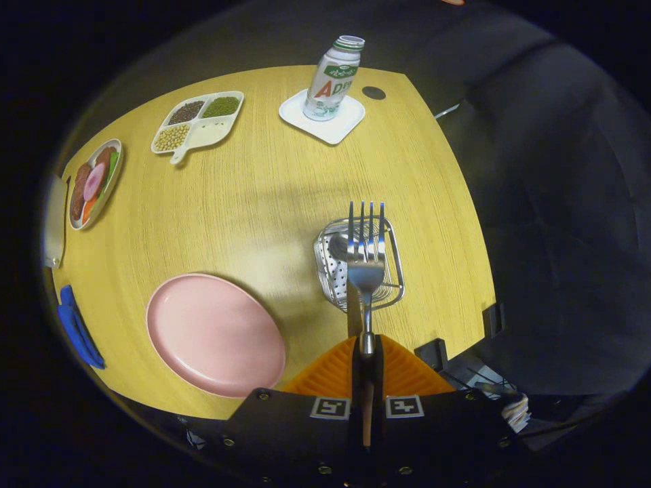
Query: Okay, the white coaster at (332, 131) versus the spot at (510, 236): which one's closer to the camera? Reply in plain English.
Result: Closer: the white coaster at (332, 131)
Query: Which of the pink plate at (213, 333) and the spot at (408, 118) is at the front, depth-wise? Reply in plain English.
Result: It's the pink plate at (213, 333).
Query: Along the viewing direction, how far away is the wooden table at (257, 197)? Report lengths in millimetres. Reply in plain English.
Result: 302 mm.
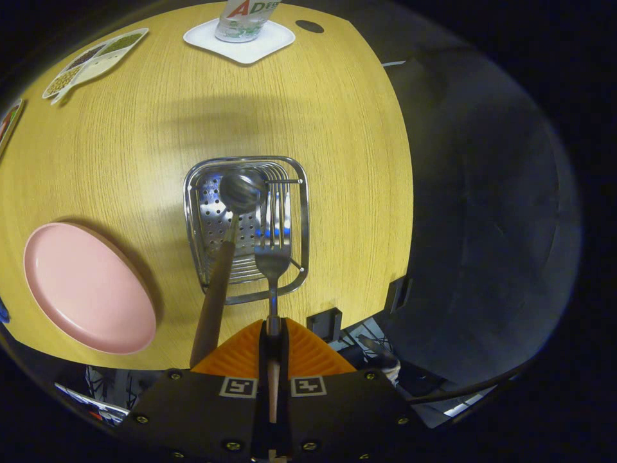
Query: Which of the spot at (267, 333) and the spot at (252, 130) is at the front, depth-wise? Reply in plain English.
Result: It's the spot at (267, 333).
Query: Along the viewing direction, how far away is the spot at (252, 193)? Report lengths in millimetres. Reply in plain English.
Result: 183 mm.
